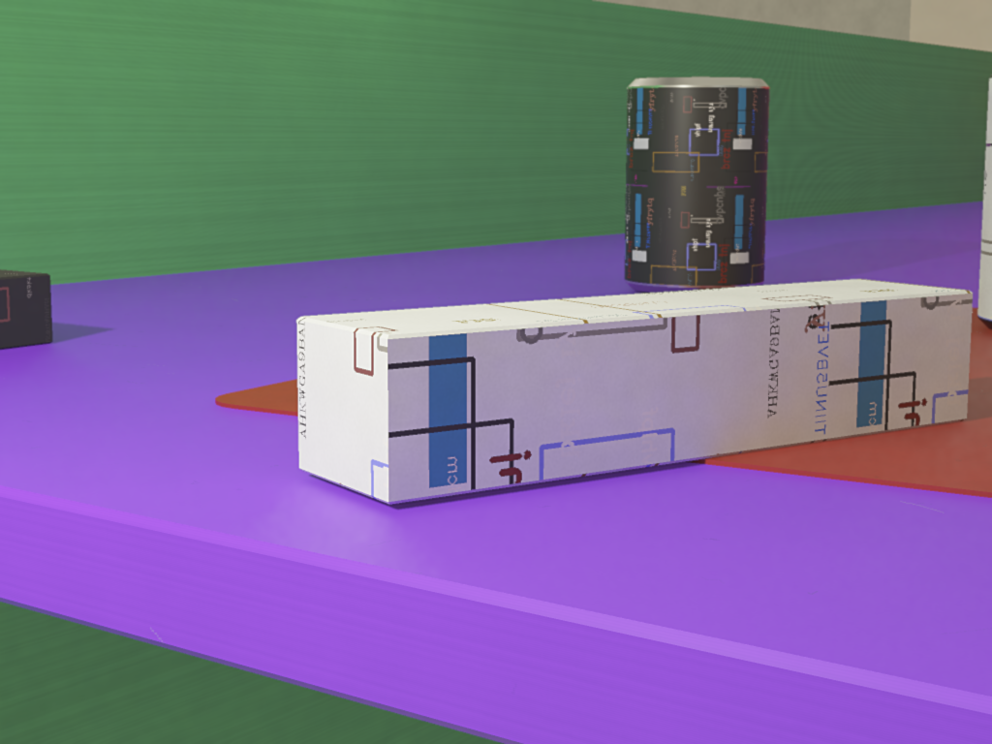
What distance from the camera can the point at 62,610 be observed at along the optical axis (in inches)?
14.25

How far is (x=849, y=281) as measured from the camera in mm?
475

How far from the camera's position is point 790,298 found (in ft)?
1.390

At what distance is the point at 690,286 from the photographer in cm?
80.9

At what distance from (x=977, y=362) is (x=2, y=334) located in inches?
14.37

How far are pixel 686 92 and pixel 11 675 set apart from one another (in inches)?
18.96

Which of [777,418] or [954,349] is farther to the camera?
[954,349]

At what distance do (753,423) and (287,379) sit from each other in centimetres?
18.9

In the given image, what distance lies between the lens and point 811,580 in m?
0.296

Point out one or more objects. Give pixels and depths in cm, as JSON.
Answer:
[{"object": "box", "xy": [620, 382], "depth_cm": 38.1}]

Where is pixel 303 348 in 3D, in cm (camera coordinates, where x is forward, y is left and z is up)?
(37.7, 4.6, 0.6)

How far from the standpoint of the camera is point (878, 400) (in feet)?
1.420

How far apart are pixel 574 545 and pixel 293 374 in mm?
246

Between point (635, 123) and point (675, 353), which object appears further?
point (635, 123)

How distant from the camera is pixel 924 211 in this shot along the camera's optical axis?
175.4 cm

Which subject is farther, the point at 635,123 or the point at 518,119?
the point at 518,119

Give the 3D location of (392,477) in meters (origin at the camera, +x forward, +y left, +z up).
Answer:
(0.348, 0.023, -0.023)

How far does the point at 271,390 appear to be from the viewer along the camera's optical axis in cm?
50.4
